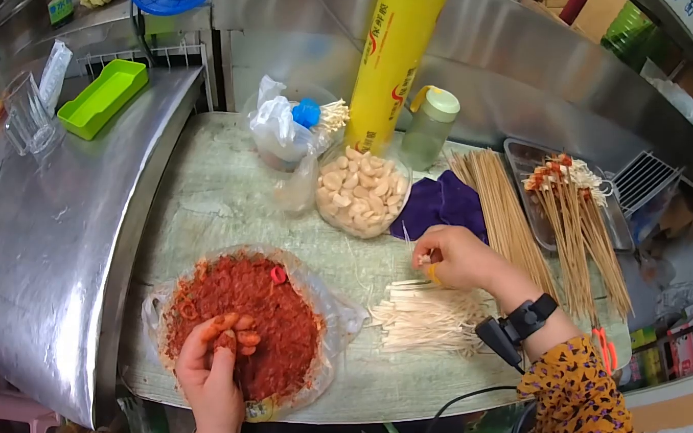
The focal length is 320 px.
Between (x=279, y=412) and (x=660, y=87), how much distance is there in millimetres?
1190

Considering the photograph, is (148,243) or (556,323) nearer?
(556,323)

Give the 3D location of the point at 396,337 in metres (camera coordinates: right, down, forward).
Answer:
(0.068, 0.169, 0.413)

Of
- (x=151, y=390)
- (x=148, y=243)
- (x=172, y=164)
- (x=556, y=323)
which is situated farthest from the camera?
(x=172, y=164)

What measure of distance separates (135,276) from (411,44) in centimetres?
52.0

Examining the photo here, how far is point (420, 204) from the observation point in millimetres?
544

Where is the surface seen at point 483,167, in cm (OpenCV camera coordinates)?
(27.4, -10.1, 58.8)

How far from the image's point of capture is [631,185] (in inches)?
30.47

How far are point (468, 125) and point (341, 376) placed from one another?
2.025 ft

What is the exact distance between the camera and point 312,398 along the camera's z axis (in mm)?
309

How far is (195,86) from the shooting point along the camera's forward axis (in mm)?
500

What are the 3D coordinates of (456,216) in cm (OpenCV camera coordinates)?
(19.1, 0.0, 52.6)

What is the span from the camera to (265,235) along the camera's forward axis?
0.47 metres

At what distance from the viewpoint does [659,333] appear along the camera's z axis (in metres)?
1.03

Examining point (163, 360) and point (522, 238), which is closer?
point (163, 360)

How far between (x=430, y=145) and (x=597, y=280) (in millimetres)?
501

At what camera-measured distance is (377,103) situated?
1.518 feet

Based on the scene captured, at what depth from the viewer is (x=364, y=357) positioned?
39.9cm

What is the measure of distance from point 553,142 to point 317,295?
73.9cm

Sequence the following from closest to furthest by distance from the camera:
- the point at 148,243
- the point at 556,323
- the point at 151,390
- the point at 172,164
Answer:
the point at 556,323 < the point at 151,390 < the point at 148,243 < the point at 172,164

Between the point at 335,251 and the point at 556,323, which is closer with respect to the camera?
the point at 556,323

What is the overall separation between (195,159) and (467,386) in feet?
1.94

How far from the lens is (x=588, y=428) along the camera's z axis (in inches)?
7.23
